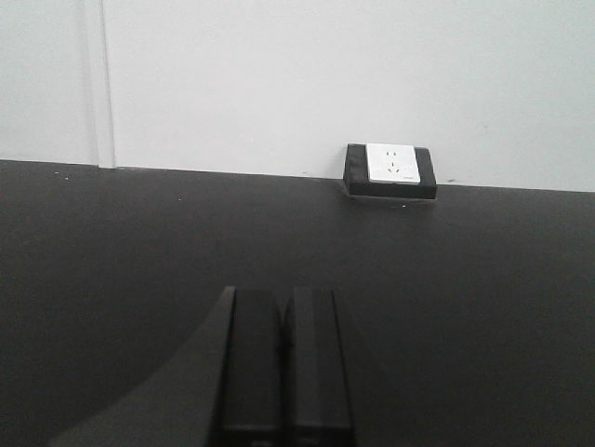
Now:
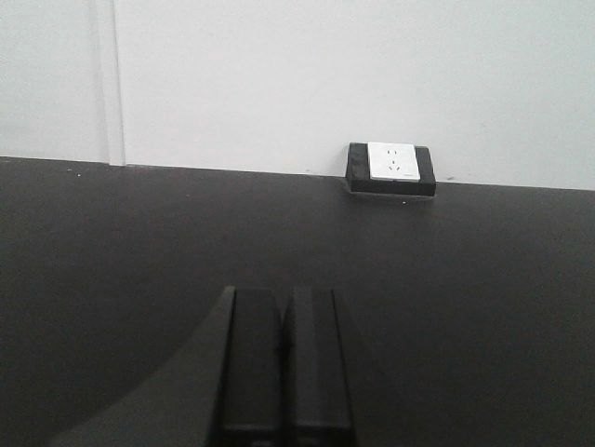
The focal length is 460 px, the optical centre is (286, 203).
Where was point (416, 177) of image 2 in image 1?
[417, 179]
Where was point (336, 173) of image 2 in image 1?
[333, 175]
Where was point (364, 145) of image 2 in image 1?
[363, 146]
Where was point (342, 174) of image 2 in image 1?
[340, 176]
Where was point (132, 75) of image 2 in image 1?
[122, 75]
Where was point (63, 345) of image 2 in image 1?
[43, 364]
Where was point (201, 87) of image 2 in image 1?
[194, 86]
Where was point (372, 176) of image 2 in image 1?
[371, 178]
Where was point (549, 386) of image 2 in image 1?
[565, 406]
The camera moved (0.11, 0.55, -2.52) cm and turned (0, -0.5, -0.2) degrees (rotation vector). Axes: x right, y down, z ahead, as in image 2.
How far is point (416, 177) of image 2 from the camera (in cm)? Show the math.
Same point in image 1: (417, 179)
Lens distortion: small
Corrected for the turn = (417, 179) rotated by (0, 0.5, 0.2) degrees = (421, 179)
Parallax in x = 421 − 416 = 5 px, too small to triangulate
Estimated depth ≈ 78.3 cm
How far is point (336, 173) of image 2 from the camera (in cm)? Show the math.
Same point in image 1: (333, 175)
Lens distortion: small
Corrected for the turn = (333, 175) rotated by (0, 0.5, 0.2) degrees = (337, 175)
Parallax in y = 175 − 173 = 2 px, too small to triangulate
Estimated depth ≈ 85.9 cm
